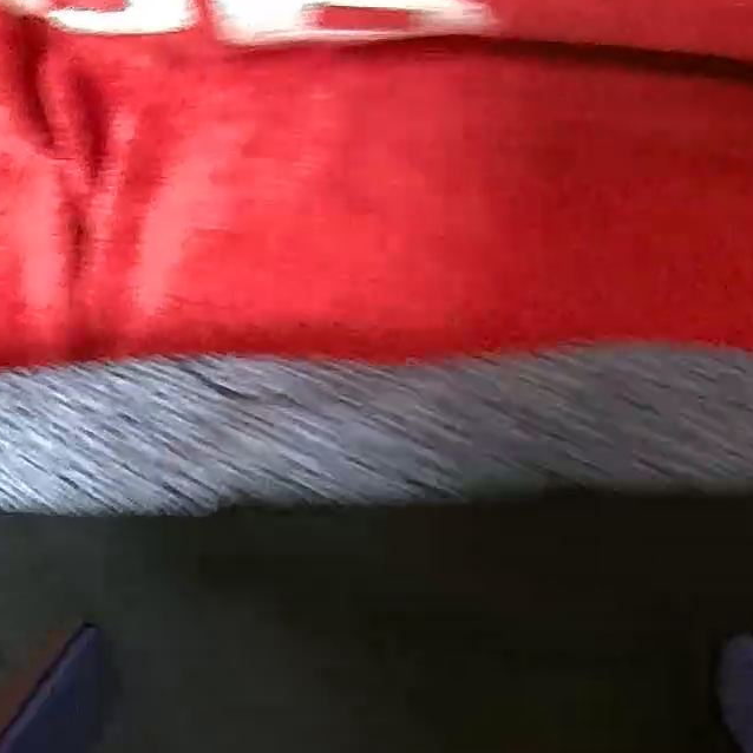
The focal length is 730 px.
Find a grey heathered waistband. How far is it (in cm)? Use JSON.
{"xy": [406, 424], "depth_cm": 13.4}
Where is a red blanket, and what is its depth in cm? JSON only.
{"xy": [524, 200], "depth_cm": 17.1}
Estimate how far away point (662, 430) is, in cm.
12.9
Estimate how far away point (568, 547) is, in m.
0.125
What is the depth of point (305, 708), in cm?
12.1
